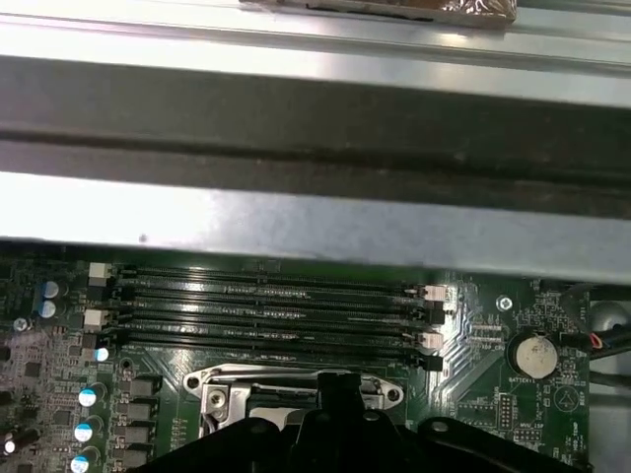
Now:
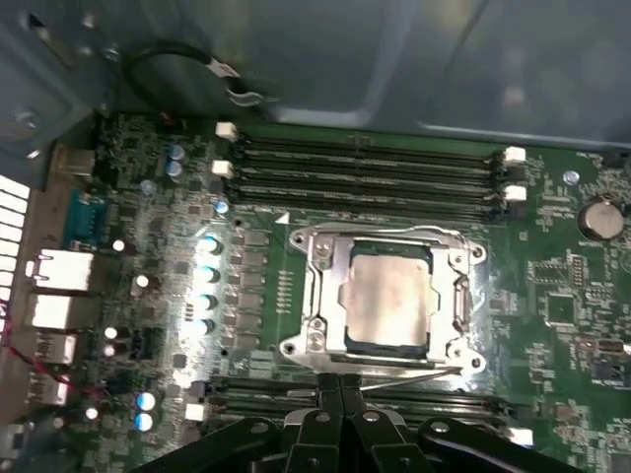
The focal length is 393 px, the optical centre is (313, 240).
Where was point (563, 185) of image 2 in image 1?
[495, 312]
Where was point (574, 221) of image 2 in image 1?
[504, 354]
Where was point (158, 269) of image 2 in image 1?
[36, 420]
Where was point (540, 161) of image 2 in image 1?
[471, 283]
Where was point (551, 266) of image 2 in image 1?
[476, 407]
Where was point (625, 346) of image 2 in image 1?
out of view
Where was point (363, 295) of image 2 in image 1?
hidden
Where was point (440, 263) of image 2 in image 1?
hidden
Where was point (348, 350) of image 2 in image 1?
out of view
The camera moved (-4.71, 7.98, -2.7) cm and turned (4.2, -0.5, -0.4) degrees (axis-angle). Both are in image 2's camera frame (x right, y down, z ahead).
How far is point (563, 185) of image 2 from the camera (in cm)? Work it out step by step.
In image 1: (495, 312)
Lens distortion: small
With the camera's turn undone = (495, 312) rotated by (-4.2, 0.5, 0.4) degrees = (502, 344)
Shift in y = 344 − 185 = 159 px
Pixels from centre = 344 − 240 = 104 px
Depth = (focal length × move down − pixels from centre × move ahead) ÷ shift = (393 × 7.98 − 104 × (-2.7)) ÷ 159 = (3136.14 − (-280.8)) ÷ 159 = 3416.94 ÷ 159 = 21.5 cm
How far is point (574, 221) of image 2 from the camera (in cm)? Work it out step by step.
In image 1: (504, 354)
Lens distortion: small
With the camera's turn undone = (504, 354) rotated by (-4.2, 0.5, 0.4) degrees = (512, 388)
Shift in y = 388 − 221 = 167 px
Pixels from centre = 388 − 240 = 148 px
Depth = (focal length × move down − pixels from centre × move ahead) ÷ shift = (393 × 7.98 − 148 × (-2.7)) ÷ 167 = (3136.14 − (-399.6)) ÷ 167 = 3535.74 ÷ 167 = 21.2 cm
